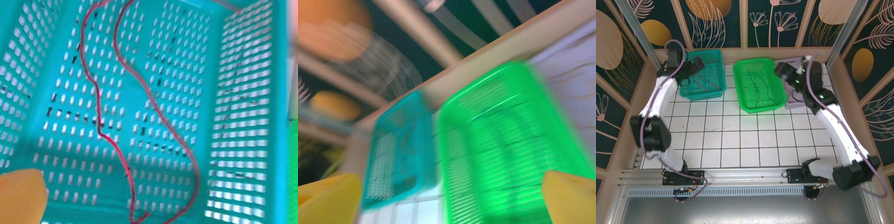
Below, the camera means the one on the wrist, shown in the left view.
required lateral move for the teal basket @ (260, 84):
Right.
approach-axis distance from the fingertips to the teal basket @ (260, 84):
20.8 cm.
